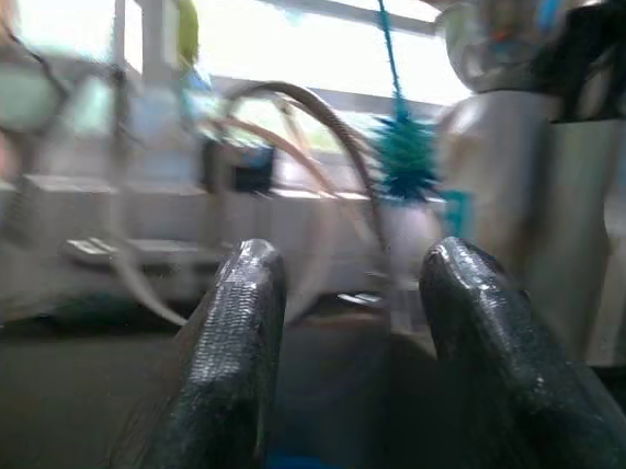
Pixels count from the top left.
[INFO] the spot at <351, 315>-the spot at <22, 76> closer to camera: the spot at <22, 76>
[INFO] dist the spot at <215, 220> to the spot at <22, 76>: 22.2 centimetres
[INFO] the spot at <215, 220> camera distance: 45.9 centimetres
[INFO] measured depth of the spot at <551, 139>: 42.3 centimetres
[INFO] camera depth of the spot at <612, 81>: 40.4 centimetres
